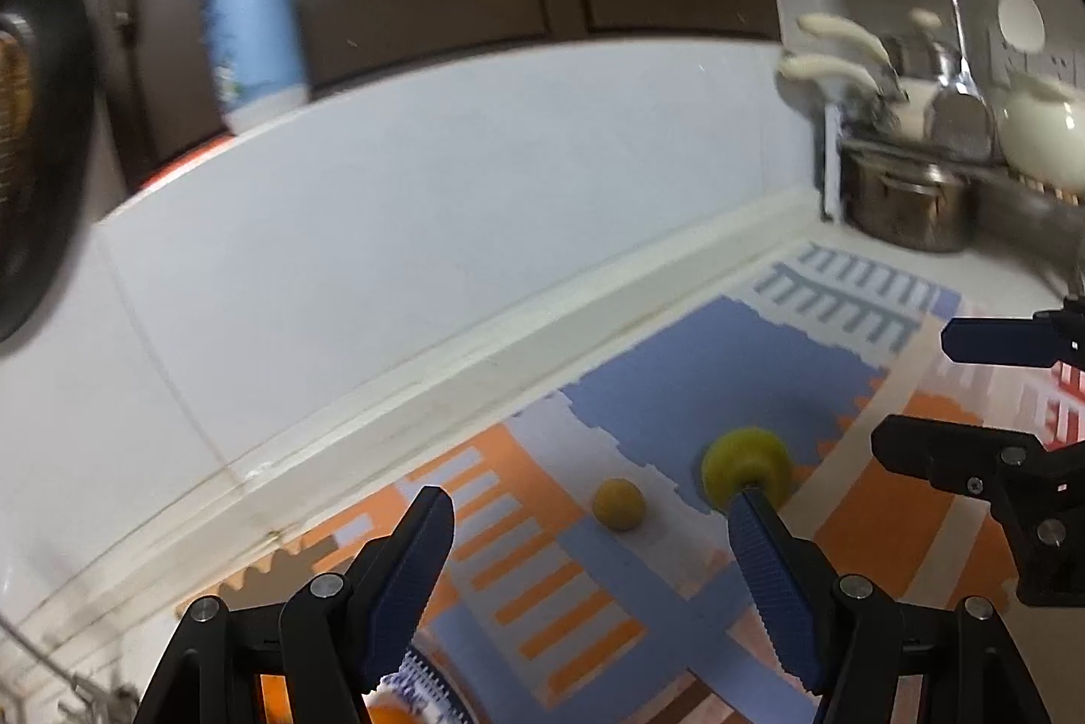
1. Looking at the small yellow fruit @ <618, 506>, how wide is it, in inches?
1.2
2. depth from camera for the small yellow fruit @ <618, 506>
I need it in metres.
0.233
